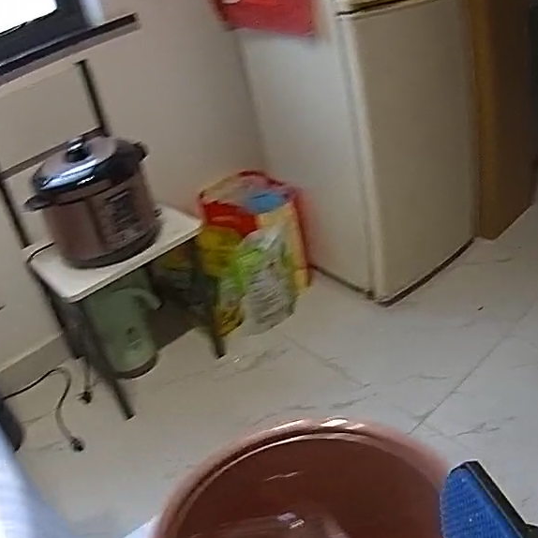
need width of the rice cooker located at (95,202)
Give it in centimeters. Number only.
26.1
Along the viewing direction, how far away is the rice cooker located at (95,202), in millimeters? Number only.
1242
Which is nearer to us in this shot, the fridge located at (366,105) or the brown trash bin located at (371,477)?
brown trash bin
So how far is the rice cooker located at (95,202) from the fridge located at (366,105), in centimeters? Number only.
67.7
